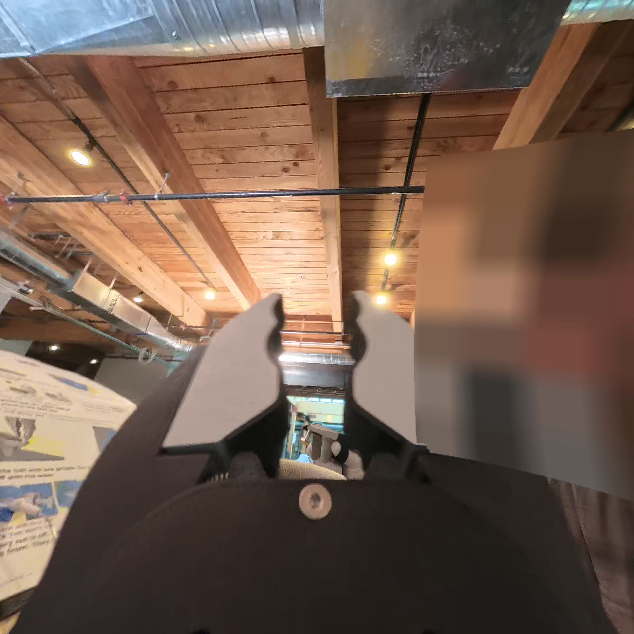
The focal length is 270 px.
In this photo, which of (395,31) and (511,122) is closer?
(395,31)

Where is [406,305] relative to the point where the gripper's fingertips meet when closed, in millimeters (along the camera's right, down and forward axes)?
(1366, -164, 3926)

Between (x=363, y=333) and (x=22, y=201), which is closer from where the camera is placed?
(x=363, y=333)

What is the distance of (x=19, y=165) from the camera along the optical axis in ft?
6.924

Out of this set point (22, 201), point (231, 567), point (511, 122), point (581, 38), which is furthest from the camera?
point (22, 201)

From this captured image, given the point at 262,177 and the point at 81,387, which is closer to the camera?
the point at 81,387

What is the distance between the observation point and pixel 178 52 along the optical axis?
957mm

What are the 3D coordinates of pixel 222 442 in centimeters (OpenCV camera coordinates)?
(-2.2, 2.9, 6.2)

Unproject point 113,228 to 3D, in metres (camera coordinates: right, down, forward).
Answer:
(-2.260, -0.984, 2.953)

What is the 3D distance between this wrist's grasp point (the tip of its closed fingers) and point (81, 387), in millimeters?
524

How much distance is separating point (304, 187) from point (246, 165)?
0.511 meters

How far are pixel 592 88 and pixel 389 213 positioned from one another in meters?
1.387

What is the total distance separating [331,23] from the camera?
820 mm

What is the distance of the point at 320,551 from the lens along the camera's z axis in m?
0.043

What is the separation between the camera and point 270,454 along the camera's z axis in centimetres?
7.2

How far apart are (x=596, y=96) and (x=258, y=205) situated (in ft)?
8.038

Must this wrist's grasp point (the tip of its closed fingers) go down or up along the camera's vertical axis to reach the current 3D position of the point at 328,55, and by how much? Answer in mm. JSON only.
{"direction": "up", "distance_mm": 858}

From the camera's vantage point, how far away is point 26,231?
10.436 ft

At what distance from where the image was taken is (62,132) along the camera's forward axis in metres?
2.099

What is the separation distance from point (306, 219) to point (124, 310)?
2.589 metres

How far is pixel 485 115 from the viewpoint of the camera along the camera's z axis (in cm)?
175.1

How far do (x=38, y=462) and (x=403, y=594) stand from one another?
407 mm

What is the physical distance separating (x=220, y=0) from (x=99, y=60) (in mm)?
1178

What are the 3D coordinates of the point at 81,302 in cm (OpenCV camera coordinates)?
(-264.1, -16.1, 298.5)

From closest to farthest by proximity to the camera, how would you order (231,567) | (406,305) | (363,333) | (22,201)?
1. (231,567)
2. (363,333)
3. (22,201)
4. (406,305)

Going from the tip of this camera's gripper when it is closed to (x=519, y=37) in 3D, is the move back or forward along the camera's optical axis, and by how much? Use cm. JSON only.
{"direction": "forward", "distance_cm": 66.0}

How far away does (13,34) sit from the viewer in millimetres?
925
